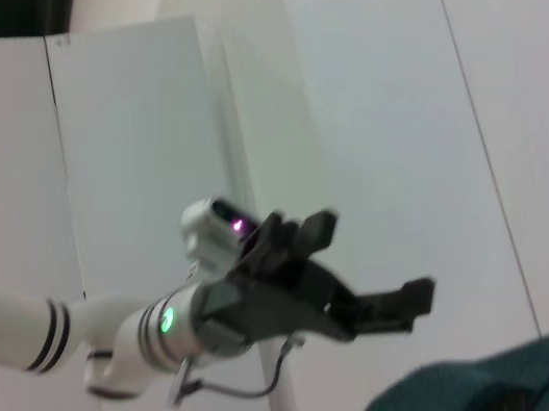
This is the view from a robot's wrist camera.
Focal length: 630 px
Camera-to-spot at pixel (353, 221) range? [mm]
Depth: 1008 mm.
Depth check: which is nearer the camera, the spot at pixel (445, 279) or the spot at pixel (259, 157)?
It looks like the spot at pixel (445, 279) is nearer.
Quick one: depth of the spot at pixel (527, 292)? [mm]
It's about 704 mm away.
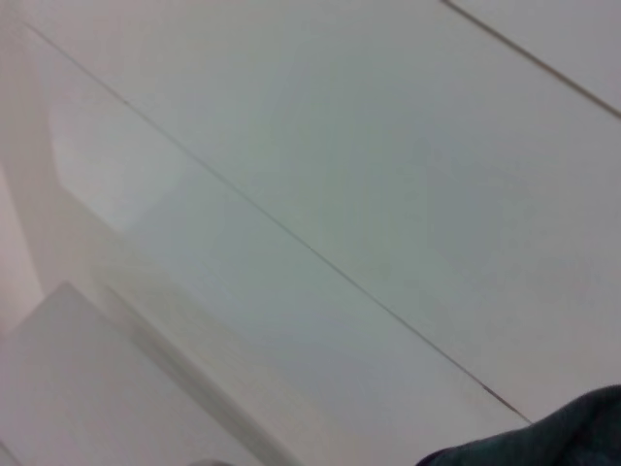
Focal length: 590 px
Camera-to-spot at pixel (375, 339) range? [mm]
Depth: 769 mm.
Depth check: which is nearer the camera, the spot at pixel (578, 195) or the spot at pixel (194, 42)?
It looks like the spot at pixel (578, 195) is nearer.
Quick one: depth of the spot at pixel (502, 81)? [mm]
It's about 440 mm away.
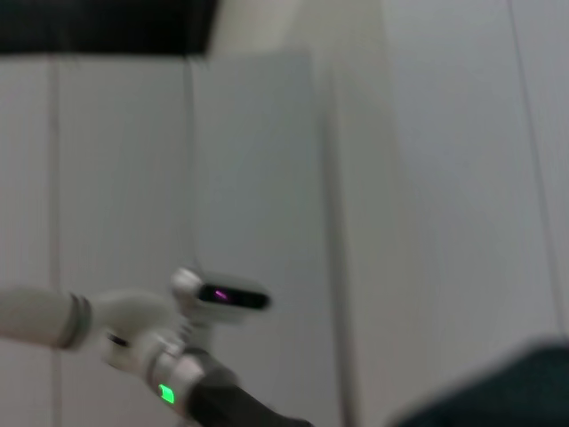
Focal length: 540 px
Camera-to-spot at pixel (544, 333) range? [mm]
Depth: 736 mm.
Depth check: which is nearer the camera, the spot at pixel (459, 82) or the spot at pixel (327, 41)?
It looks like the spot at pixel (459, 82) is nearer.
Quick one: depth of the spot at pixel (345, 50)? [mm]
It's about 1376 mm away.
